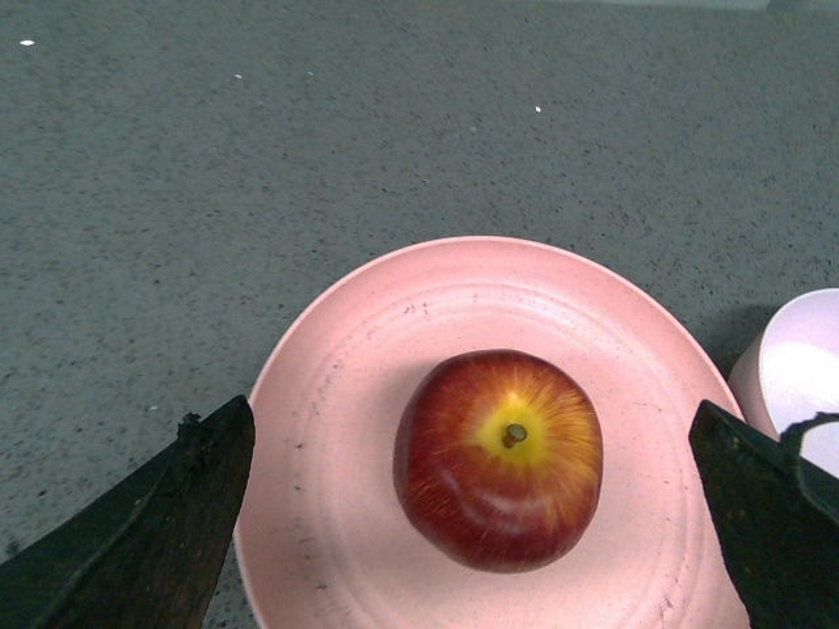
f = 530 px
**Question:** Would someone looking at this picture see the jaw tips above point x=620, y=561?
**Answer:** yes

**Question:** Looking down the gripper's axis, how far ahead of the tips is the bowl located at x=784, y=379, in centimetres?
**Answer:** 14.3 centimetres

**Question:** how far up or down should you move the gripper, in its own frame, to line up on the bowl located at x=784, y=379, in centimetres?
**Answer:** 9.6 centimetres down

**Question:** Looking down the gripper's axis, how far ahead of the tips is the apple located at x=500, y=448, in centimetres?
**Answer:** 4.8 centimetres

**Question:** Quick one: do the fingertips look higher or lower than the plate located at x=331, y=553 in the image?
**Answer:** higher

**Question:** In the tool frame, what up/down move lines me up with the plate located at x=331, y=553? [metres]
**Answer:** 0.122 metres down

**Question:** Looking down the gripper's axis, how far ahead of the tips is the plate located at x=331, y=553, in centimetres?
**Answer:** 5.9 centimetres

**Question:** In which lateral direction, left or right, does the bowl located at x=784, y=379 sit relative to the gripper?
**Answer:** right

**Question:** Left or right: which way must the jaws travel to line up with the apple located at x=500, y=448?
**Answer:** right

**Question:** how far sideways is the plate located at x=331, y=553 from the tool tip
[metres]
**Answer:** 0.046 metres left

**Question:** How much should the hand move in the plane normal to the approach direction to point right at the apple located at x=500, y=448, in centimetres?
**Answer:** 1.6 centimetres right and 5.4 centimetres down

